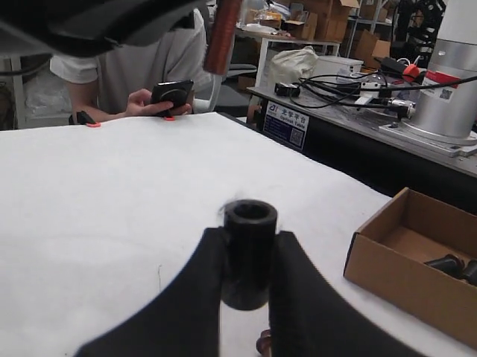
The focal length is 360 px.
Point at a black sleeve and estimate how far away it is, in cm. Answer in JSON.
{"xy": [250, 256], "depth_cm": 11.2}
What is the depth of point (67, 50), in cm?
15.4
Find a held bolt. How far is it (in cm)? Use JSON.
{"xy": [223, 33], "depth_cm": 12.9}
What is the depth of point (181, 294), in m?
0.081
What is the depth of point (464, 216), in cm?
39.8
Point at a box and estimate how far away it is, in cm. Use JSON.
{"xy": [387, 260], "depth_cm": 31.2}
